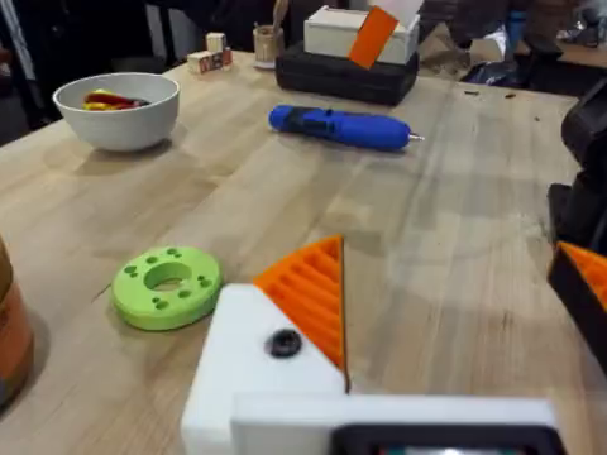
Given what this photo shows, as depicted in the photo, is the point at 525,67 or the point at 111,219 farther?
the point at 525,67

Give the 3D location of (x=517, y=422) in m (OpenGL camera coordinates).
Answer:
(0.049, -0.045, -0.102)

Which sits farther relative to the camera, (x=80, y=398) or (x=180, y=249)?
(x=180, y=249)

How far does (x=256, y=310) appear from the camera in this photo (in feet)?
0.478

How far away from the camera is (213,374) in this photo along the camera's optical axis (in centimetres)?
12.3

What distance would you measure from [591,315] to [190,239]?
1.246ft

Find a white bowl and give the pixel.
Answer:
[116,108]

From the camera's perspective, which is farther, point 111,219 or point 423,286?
point 111,219

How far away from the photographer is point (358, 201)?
53.1cm

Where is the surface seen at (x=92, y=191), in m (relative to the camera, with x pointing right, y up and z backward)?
(-0.241, 0.041, -0.552)

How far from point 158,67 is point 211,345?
8.787 ft

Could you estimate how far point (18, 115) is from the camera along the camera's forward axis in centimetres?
316.8

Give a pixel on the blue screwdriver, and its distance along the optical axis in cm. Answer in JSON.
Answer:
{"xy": [338, 127], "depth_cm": 63.7}

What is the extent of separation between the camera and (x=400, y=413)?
0.321ft

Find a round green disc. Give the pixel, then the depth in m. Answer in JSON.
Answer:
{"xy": [167, 285], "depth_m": 0.415}

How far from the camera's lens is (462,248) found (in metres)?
0.459

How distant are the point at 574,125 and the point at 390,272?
21.8 centimetres

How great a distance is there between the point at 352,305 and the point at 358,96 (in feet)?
1.643

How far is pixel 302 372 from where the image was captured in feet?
0.406

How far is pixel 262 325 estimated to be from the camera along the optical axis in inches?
5.49
